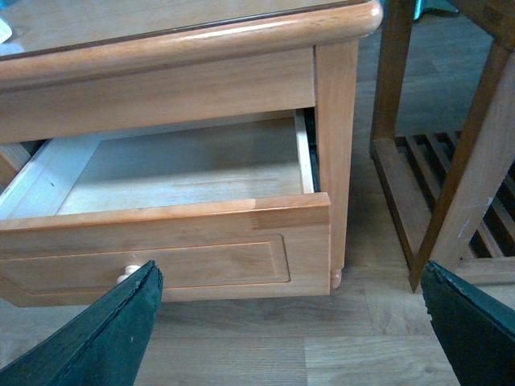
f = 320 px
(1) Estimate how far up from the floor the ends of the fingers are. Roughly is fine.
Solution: The drop is 0.50 m.
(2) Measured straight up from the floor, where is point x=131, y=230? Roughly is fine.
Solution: Its height is 0.39 m.
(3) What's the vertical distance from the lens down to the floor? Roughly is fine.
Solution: It's 0.58 m up.
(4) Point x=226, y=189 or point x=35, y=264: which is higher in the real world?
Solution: Point x=35, y=264 is higher.
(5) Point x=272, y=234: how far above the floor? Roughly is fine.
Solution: Its height is 0.37 m.
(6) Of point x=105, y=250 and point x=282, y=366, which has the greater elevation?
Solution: It's point x=105, y=250.
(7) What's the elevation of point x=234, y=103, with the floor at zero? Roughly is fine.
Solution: Its height is 0.42 m.
